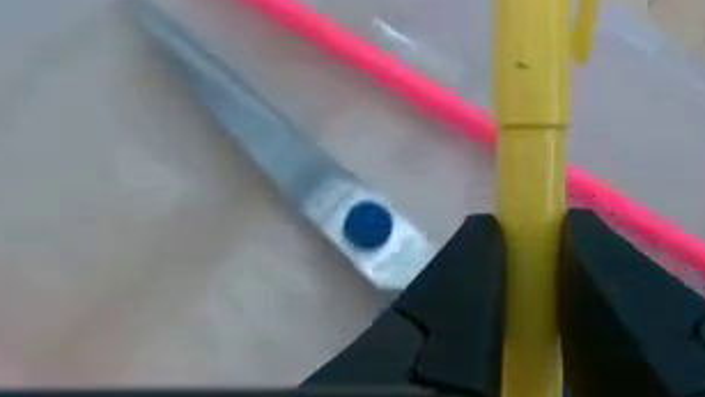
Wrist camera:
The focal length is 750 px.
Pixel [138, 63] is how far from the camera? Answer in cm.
17.6 cm.
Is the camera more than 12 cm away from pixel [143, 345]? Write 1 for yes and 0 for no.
1
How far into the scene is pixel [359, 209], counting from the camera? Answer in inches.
6.3 in.
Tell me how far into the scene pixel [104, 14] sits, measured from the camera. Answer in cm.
18.0 cm.
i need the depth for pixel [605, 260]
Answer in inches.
3.4 in.
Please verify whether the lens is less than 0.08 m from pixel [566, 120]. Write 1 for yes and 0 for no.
0
